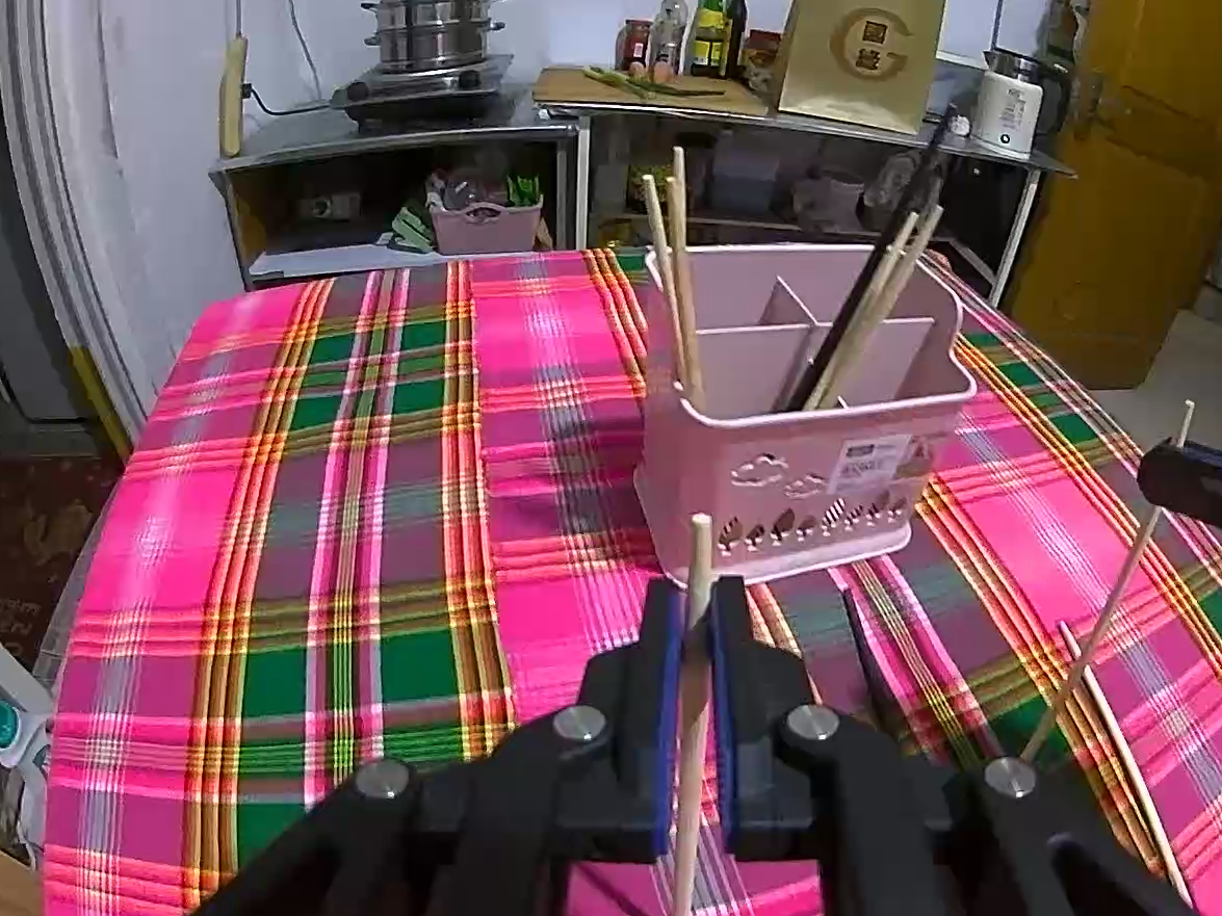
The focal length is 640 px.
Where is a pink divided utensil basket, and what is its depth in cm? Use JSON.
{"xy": [795, 494], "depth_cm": 29.3}
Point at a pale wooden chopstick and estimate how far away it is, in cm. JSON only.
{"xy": [1113, 728], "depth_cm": 25.5}
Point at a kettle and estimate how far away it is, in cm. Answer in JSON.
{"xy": [1009, 95], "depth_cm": 110.5}
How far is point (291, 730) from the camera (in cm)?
22.4
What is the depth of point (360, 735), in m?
0.231
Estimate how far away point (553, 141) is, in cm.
111.5
